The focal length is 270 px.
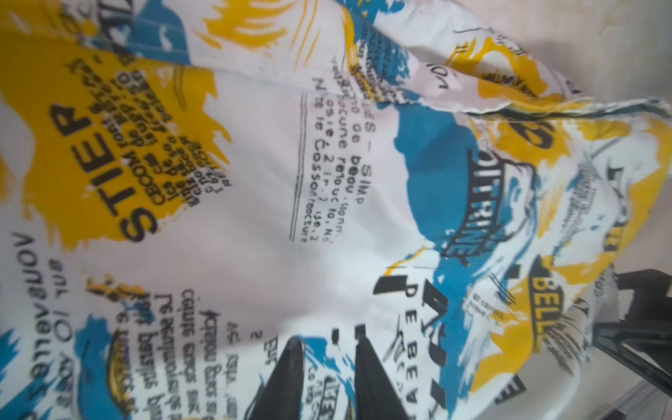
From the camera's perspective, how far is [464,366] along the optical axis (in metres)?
0.139

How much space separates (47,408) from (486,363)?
178mm

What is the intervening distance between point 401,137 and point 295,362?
0.254 feet

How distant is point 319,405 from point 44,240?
102 mm

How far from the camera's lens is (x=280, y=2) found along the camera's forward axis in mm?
81

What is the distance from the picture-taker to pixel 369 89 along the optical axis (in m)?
0.094

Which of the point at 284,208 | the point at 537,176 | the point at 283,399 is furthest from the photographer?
the point at 537,176

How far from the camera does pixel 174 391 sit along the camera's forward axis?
0.275 ft

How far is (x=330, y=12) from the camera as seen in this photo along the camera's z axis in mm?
87

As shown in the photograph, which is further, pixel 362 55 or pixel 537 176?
pixel 537 176

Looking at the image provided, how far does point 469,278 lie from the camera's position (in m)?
0.128

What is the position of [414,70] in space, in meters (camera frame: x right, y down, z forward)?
(0.031, -0.052, 0.105)

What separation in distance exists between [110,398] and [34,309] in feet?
0.104

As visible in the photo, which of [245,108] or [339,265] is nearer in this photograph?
[245,108]

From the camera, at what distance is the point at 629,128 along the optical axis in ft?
0.476

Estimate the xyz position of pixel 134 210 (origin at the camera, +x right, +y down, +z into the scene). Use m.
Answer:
(-0.059, 0.000, 0.075)

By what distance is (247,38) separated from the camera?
0.265 feet

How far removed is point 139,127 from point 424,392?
0.509ft

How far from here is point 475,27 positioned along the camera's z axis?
0.461ft

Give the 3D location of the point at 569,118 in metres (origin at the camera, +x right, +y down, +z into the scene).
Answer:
(0.114, -0.042, 0.132)

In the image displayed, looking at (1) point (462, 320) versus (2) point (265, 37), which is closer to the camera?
(2) point (265, 37)

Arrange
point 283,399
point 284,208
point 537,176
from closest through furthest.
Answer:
point 283,399 → point 284,208 → point 537,176

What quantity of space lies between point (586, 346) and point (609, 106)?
138 millimetres
